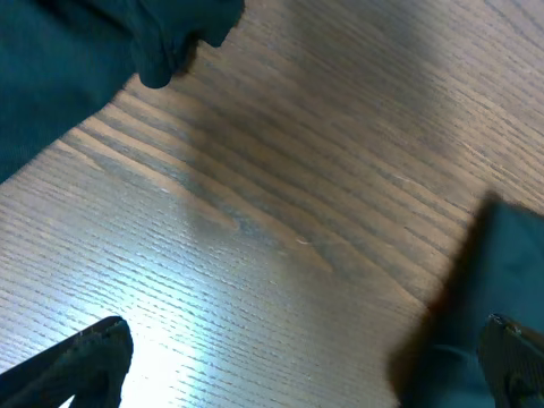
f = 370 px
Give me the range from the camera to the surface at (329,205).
The camera is 21.1 cm from the surface at (329,205).
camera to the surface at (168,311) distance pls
The camera is 20.2 cm from the surface at (168,311).
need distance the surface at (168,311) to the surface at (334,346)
approx 9.6 cm
